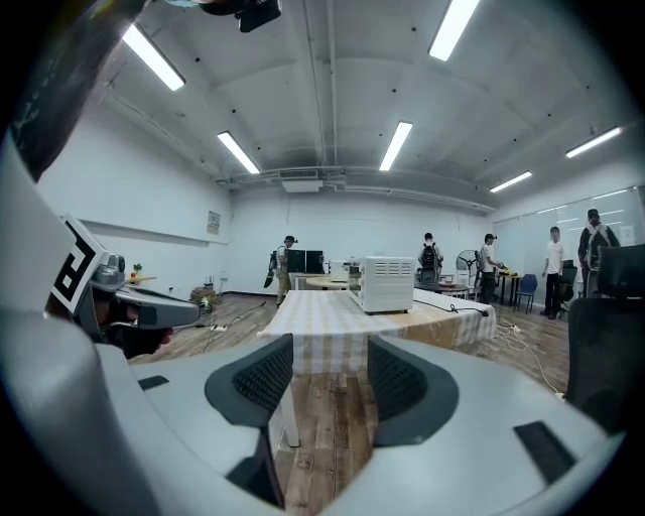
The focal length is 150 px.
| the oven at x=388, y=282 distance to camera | 0.7 m |
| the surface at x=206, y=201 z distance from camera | 3.3 m |
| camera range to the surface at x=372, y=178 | 4.0 m |
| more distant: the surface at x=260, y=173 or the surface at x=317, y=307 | the surface at x=260, y=173 |
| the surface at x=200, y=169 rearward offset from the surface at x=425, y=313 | 2.2 m |
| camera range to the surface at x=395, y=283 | 0.7 m |
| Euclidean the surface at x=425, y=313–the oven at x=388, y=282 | 0.3 m |
